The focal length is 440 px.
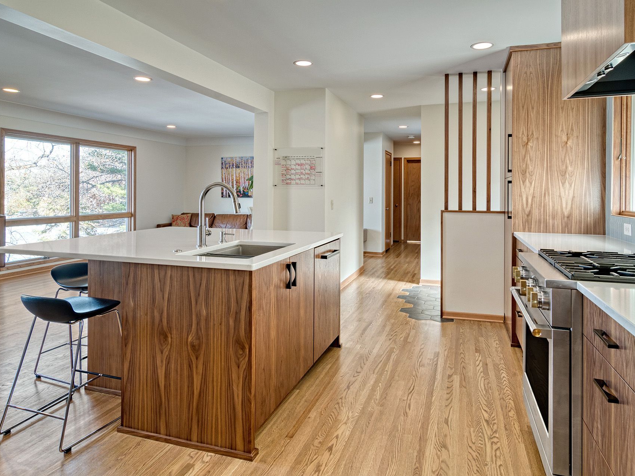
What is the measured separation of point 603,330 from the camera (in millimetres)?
1253

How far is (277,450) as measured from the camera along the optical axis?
6.39 ft

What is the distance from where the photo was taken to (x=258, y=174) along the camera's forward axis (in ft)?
16.1

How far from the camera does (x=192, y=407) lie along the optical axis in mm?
1968

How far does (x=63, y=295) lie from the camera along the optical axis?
5.05 metres

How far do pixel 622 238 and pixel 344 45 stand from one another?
237cm

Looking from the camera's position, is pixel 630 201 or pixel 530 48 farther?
pixel 530 48

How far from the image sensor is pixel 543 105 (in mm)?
2985

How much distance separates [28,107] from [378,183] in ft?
18.1

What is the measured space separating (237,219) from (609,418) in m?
7.84

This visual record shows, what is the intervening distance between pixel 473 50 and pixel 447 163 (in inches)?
38.7

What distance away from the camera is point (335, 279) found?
315 cm

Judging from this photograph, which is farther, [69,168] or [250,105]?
[69,168]

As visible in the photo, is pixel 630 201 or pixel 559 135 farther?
pixel 559 135

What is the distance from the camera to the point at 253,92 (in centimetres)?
452

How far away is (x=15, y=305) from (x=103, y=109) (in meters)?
2.97

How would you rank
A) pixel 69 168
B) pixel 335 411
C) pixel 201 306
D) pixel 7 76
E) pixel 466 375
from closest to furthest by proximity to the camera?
pixel 201 306 → pixel 335 411 → pixel 466 375 → pixel 7 76 → pixel 69 168

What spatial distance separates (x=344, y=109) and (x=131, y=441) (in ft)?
14.7

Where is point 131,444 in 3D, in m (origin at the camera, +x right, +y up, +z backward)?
(-0.84, -0.93, -1.99)

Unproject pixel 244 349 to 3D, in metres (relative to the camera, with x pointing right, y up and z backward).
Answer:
(-0.31, -0.48, -1.88)

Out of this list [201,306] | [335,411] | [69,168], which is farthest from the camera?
[69,168]

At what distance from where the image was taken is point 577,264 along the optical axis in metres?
1.64

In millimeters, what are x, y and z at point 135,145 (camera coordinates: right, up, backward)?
(-3384, 1725, -8240)
